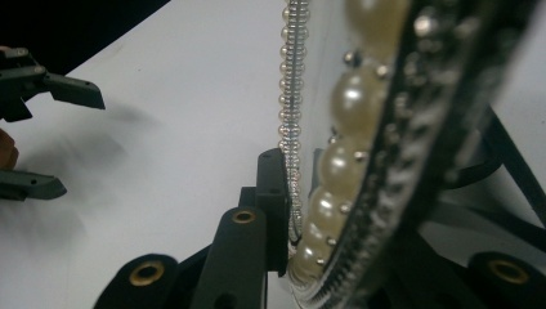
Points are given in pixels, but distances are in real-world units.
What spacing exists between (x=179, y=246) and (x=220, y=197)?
0.036 m

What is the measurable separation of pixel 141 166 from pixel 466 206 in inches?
8.25

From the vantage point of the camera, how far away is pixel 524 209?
0.386 ft

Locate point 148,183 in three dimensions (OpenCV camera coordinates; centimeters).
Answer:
(-8.9, 2.1, 20.0)

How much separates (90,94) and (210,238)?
0.174 metres

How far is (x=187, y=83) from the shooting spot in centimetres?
26.9

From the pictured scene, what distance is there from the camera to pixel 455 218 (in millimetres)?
124

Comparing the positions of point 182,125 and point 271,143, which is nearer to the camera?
point 271,143

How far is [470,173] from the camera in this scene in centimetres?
12.4

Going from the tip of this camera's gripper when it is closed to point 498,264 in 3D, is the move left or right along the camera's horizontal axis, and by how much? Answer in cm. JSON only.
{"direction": "right", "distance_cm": 3.6}

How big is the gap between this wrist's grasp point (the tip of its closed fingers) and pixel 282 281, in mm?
45

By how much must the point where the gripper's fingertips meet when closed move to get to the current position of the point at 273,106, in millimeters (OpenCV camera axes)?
(-8, -42, 95)

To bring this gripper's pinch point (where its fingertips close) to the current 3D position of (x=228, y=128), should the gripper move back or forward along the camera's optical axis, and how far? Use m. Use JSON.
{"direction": "forward", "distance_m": 0.097}

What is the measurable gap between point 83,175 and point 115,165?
0.104 feet

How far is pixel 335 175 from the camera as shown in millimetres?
81

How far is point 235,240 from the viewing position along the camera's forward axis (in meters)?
0.061

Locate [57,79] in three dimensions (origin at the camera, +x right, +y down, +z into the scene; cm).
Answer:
(-17.3, -6.0, 22.4)

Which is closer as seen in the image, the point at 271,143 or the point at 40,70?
the point at 271,143

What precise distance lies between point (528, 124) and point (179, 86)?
258mm

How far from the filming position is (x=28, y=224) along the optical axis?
21.5 centimetres

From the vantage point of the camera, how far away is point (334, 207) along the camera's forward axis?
8.1 centimetres

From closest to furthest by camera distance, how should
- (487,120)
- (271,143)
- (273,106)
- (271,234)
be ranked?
(271,234) → (487,120) → (271,143) → (273,106)

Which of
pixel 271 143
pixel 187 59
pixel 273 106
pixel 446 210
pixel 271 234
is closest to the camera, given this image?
pixel 271 234

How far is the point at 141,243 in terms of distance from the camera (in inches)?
6.66

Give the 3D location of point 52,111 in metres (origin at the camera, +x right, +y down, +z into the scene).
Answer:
(-0.262, -0.051, 0.330)

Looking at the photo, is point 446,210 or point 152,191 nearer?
point 446,210

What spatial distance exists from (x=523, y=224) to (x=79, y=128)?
0.349 m
